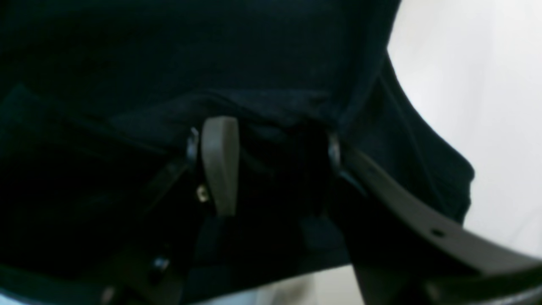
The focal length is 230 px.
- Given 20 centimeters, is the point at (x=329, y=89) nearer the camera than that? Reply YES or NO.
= YES.
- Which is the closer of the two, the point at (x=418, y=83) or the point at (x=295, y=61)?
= point at (x=295, y=61)
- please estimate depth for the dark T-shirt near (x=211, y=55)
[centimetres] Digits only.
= 10.5
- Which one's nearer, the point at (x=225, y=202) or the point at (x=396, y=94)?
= point at (x=225, y=202)
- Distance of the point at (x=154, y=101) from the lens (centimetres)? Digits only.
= 10.4
